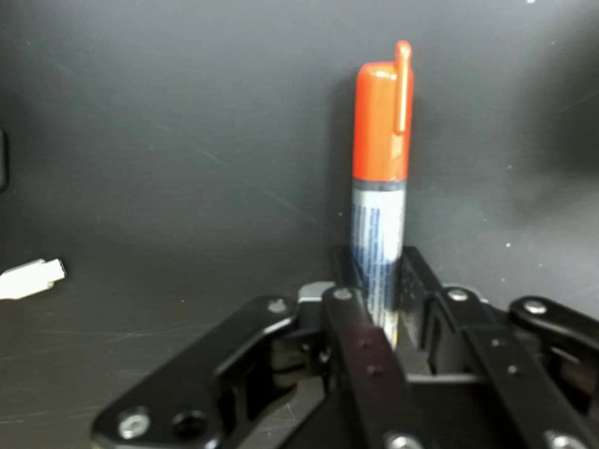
Question: Tell me the distance from the viewpoint to the pale printed barrel.
Answer: Approximately 153 mm.

Question: What's the distance to the surface at (265, 340) from the camera position?
Answer: Approximately 109 mm.

Question: I want to know how far the red marker at (381, 194) is from the surface at (360, 121).
Answer: Approximately 25 mm.

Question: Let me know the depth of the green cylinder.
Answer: No green cylinder in view.

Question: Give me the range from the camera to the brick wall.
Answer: Brick wall not found.

